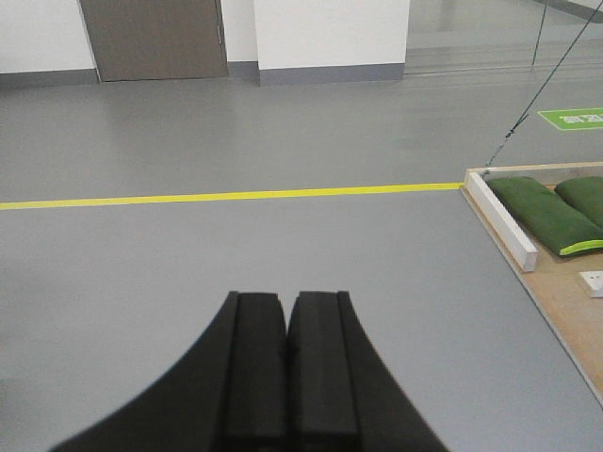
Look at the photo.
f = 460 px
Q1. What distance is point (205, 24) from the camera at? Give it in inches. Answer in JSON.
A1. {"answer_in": 124.9}

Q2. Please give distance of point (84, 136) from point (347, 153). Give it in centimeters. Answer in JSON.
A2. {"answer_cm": 143.4}

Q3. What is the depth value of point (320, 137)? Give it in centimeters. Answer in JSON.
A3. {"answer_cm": 238.7}

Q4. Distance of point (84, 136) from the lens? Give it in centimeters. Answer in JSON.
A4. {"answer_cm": 255.2}

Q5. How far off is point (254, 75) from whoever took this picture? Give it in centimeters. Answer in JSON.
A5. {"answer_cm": 333.2}

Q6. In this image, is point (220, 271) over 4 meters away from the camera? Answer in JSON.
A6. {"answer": false}

